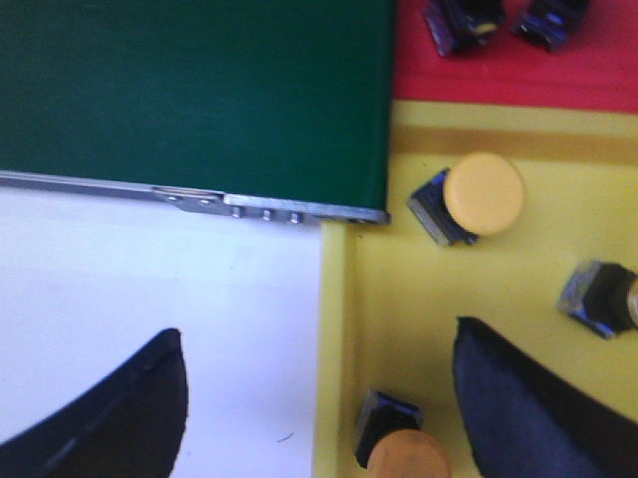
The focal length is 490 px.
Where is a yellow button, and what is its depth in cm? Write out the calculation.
Position in the image: (483, 188)
Edge pixels: (456, 165), (513, 221)
Apparent size = √((513 - 456)² + (221 - 165)²) = 80 px
Actual size ≈ 3.7 cm
Distance = focal length × actual size / apparent size = 490 × 3.7 / 80 = 22.7 cm
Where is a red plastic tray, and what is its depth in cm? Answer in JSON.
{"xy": [592, 74], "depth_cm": 31.5}
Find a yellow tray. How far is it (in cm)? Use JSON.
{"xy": [397, 289], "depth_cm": 29.9}
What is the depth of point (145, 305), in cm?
29.3
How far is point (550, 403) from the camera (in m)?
0.08
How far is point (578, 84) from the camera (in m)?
0.31
